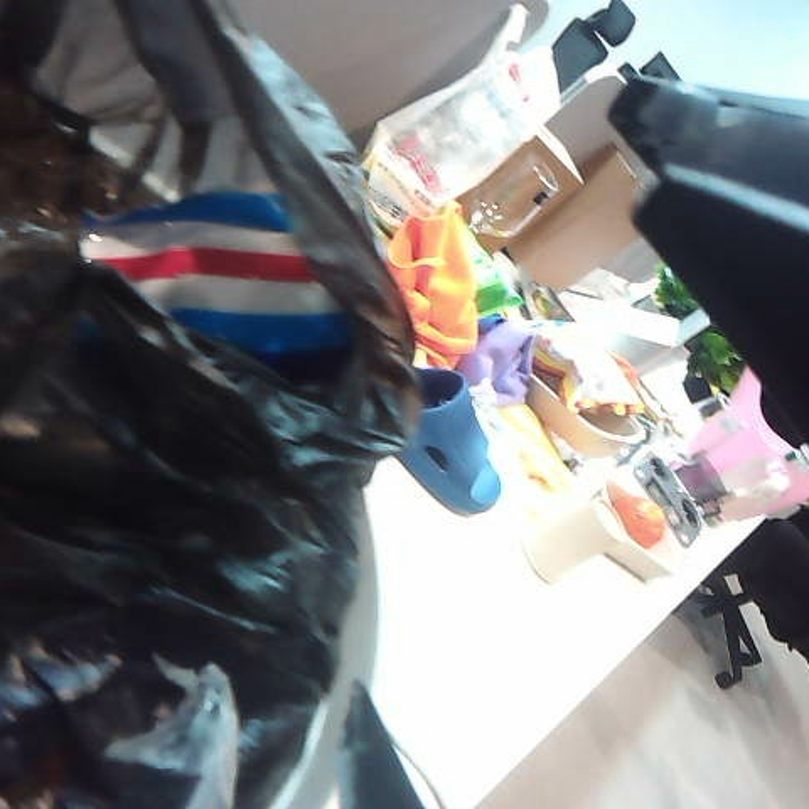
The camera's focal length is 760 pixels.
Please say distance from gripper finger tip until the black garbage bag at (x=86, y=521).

The gap is 76 millimeters.

